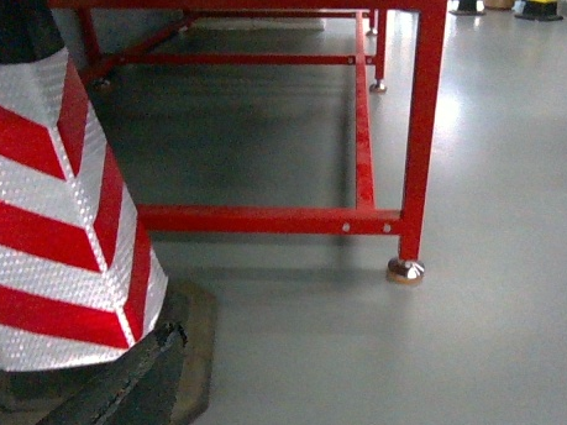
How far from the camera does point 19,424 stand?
2.413 feet

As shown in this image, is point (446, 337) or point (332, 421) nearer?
point (332, 421)

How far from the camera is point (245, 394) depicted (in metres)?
0.789

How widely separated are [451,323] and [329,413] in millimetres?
306

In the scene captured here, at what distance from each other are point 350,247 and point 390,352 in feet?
1.096

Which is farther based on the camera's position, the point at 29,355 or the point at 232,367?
the point at 232,367

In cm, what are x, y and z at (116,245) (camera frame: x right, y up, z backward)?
(-23.3, -4.7, -71.9)

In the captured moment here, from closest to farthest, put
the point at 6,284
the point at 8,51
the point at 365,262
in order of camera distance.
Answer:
the point at 8,51 < the point at 6,284 < the point at 365,262

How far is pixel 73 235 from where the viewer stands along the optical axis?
658 mm

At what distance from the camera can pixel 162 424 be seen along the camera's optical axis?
0.096 m

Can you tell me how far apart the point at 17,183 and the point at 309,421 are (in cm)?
51.3

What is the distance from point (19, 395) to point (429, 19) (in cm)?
83.0

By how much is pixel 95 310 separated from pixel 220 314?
11.75 inches

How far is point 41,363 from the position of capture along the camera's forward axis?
72.3 cm

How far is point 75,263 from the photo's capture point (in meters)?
0.673

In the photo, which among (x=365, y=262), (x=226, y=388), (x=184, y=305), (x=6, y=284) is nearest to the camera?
(x=6, y=284)

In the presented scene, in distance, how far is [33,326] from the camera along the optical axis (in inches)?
27.68

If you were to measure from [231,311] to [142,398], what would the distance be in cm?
89.5

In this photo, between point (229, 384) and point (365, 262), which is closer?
point (229, 384)

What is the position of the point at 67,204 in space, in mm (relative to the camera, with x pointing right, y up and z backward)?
(-267, 10, -643)

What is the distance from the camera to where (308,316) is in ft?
3.077

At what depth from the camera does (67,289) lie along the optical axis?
0.686 meters

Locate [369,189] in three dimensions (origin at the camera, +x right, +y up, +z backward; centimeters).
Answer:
(19.0, 5.0, -107.3)
